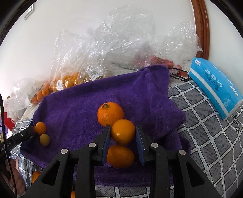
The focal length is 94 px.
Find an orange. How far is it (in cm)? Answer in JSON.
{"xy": [122, 131], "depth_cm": 9.5}
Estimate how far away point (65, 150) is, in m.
0.060
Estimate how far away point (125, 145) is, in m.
0.123
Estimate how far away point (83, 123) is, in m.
0.171
